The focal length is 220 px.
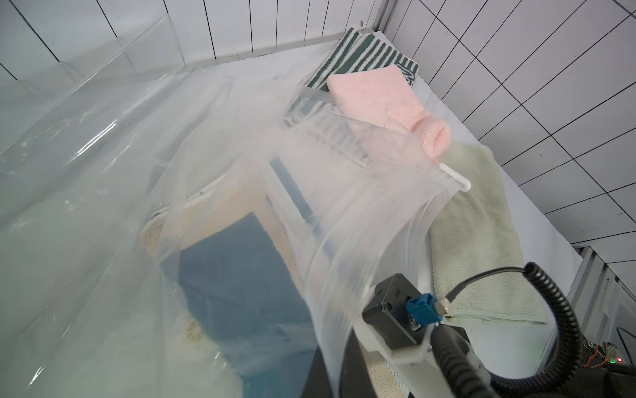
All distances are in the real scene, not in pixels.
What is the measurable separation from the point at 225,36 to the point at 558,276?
74.7 cm

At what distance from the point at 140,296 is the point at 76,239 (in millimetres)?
94

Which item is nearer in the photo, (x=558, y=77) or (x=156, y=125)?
(x=156, y=125)

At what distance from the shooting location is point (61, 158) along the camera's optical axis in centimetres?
27.7

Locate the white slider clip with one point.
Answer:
(455,177)

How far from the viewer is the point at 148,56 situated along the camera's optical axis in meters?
0.350

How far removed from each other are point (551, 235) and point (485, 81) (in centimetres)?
33.8

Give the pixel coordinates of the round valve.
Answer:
[194, 330]

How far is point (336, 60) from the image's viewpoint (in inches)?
18.73

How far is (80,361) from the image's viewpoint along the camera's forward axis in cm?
21.6

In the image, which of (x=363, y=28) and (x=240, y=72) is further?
(x=363, y=28)

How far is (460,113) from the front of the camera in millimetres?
558

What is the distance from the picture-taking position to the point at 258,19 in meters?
0.410

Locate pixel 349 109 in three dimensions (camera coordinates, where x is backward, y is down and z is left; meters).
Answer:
(-0.404, -0.151, -0.043)

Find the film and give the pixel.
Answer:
[343, 240]

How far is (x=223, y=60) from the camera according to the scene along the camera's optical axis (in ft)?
1.344

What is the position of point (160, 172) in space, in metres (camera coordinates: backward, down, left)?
(-0.302, -0.034, 0.223)

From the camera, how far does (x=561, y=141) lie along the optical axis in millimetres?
434

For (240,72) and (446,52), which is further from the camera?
(446,52)

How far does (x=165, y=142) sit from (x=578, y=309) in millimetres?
748
